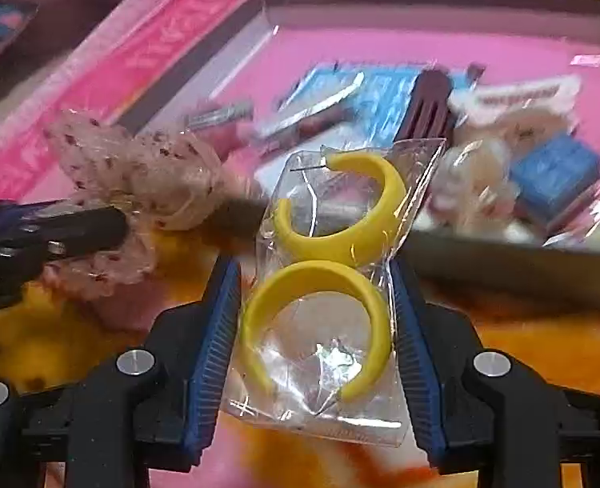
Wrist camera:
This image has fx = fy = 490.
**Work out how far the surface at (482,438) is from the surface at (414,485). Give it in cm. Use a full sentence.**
The distance separating the surface at (482,438) and the surface at (414,485) is roughly 11.0 cm.

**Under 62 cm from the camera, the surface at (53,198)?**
Yep.

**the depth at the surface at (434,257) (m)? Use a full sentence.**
The camera is separated from the surface at (434,257) by 0.201 m.

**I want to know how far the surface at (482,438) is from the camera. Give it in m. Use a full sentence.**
Looking through the camera, the surface at (482,438) is about 0.070 m away.

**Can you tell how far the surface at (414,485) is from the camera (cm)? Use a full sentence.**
The surface at (414,485) has a depth from the camera of 16.3 cm.

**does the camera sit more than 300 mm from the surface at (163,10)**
Yep.

